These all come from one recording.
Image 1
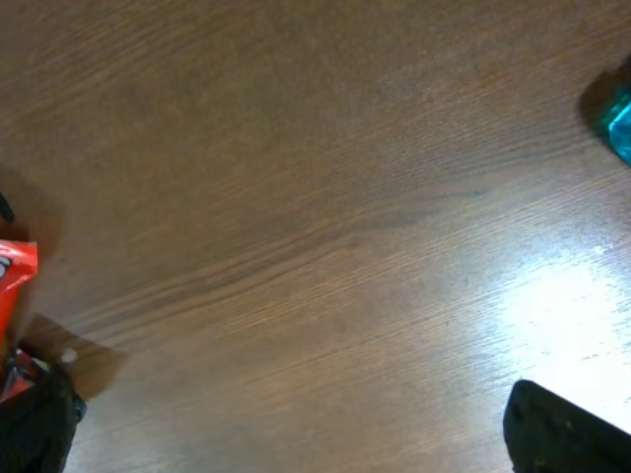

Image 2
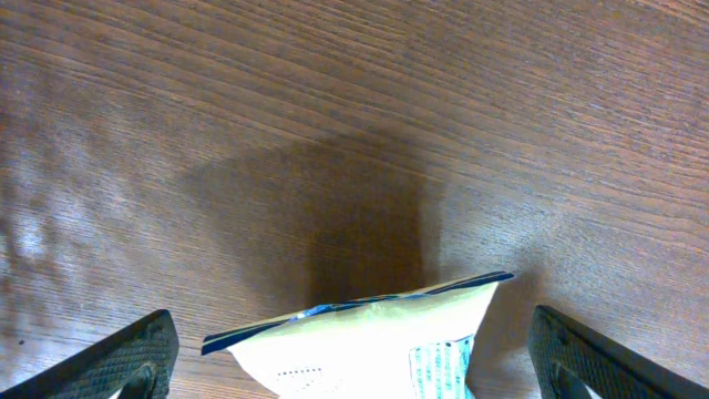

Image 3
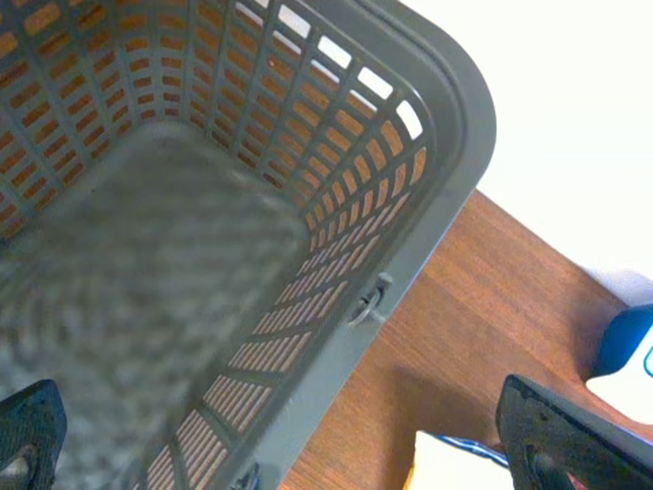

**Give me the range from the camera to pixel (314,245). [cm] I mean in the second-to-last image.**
roughly 20.5 cm

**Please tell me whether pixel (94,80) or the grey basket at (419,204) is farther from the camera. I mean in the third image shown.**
pixel (94,80)

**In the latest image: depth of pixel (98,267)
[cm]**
roughly 41.3 cm

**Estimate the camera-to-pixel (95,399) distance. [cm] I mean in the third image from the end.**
roughly 35.3 cm

